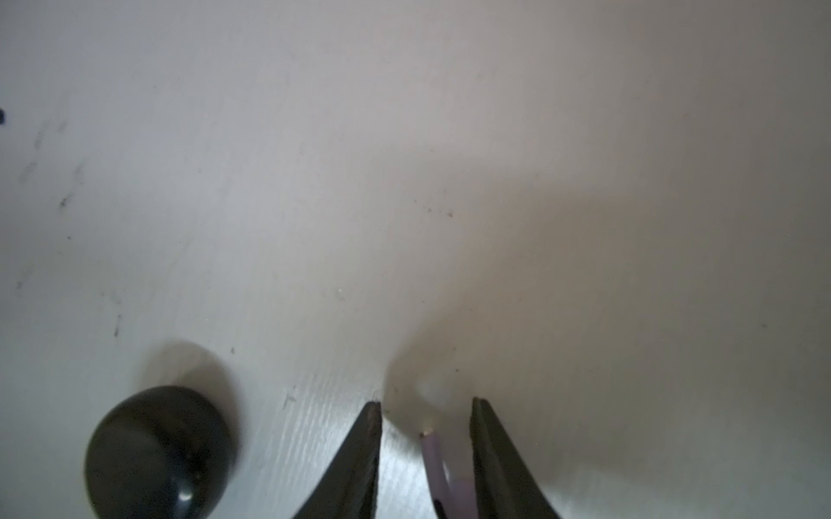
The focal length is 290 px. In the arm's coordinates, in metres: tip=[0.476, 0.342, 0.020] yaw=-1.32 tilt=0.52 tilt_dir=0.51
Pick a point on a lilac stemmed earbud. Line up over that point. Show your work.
Lilac stemmed earbud: pixel (433, 463)
Spot straight below the gripper: (425, 407)
Offset right in the picture ~ 0.003 m
Offset up in the picture ~ -0.017 m
Picture right, in the arm's axes = (cos(yaw), sin(yaw)) = (cos(-1.32), sin(-1.32)) = (0.248, -0.969)
Picture up, in the arm's axes = (-sin(yaw), cos(yaw)) = (0.969, 0.248)
Move = offset right * picture right + offset up * picture up = 0.003 * (0.248, -0.969) + (-0.017) * (0.969, 0.248) = (-0.016, -0.007) m
Target = tip + move = (0.476, 0.342) + (-0.016, -0.007) = (0.460, 0.335) m
Length of the move = sqrt((-0.016)**2 + (-0.007)**2) = 0.017 m
Lined up to begin with (within 0.02 m)? 0.017 < 0.02, so yes
